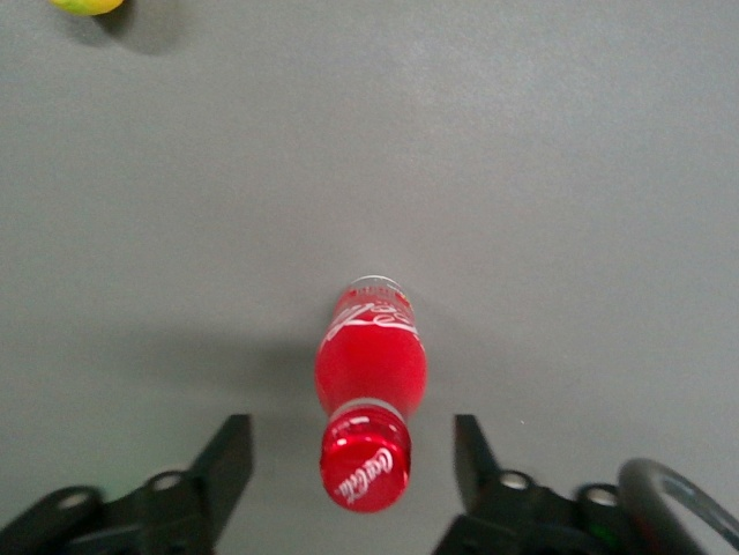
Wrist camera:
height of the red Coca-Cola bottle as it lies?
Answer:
0.187 m.
